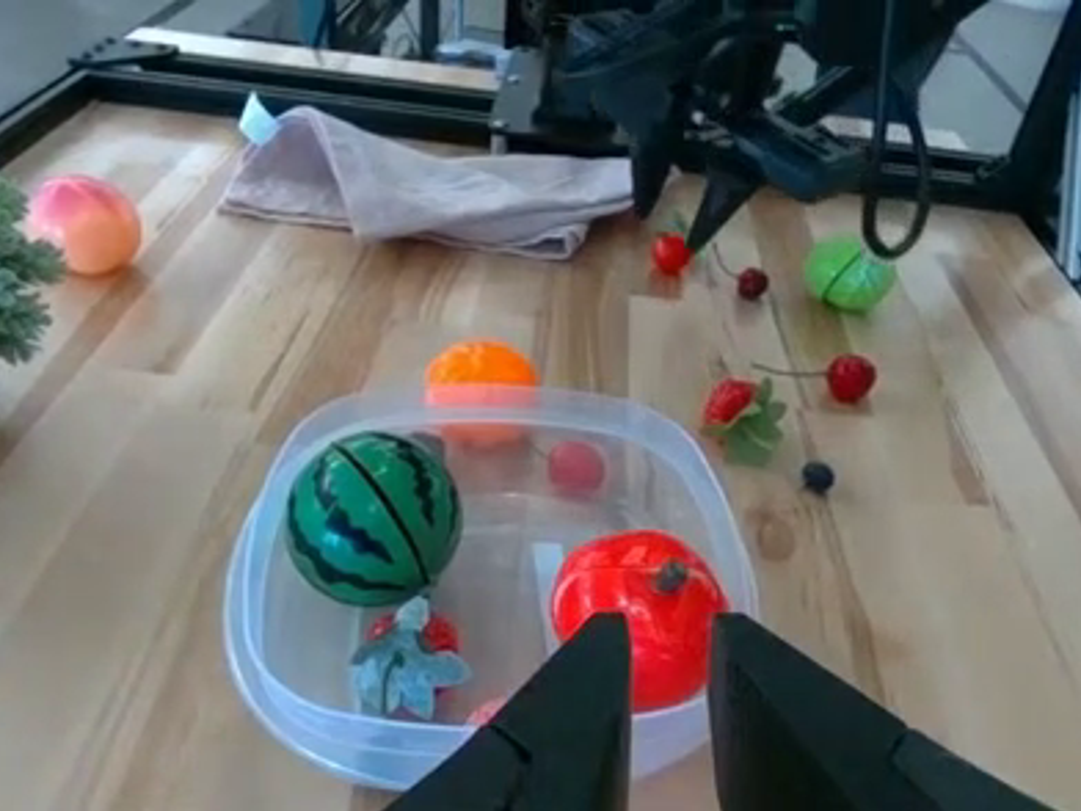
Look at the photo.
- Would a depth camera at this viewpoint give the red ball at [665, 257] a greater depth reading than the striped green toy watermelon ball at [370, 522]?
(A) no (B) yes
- B
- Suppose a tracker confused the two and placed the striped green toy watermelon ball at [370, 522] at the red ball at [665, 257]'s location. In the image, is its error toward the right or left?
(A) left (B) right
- B
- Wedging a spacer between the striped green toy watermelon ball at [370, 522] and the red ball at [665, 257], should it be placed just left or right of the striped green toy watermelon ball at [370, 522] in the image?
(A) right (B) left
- A
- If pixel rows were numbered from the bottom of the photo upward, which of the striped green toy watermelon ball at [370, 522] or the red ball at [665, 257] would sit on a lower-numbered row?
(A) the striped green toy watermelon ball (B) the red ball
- A
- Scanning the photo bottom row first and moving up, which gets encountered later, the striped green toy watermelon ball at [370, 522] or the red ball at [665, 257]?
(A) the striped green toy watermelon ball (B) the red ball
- B
